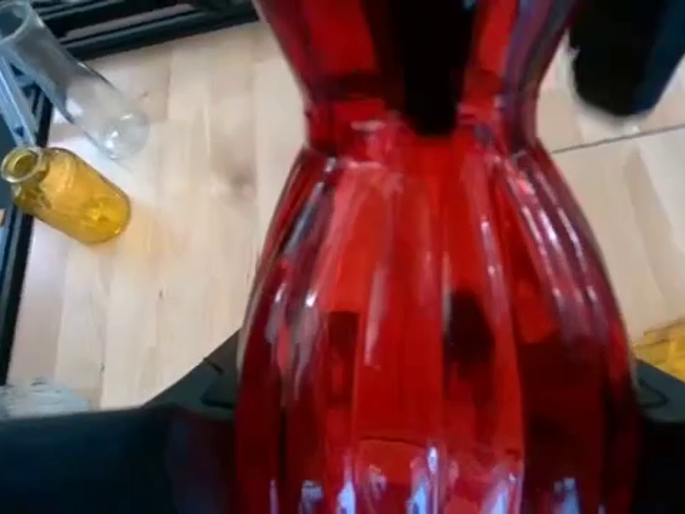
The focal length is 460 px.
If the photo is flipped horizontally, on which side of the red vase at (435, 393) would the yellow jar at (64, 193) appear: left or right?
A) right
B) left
A)
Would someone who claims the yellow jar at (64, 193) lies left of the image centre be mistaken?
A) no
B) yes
A)
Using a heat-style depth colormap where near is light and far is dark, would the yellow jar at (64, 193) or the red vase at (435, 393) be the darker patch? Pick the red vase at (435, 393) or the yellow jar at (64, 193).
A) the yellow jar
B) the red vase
A)
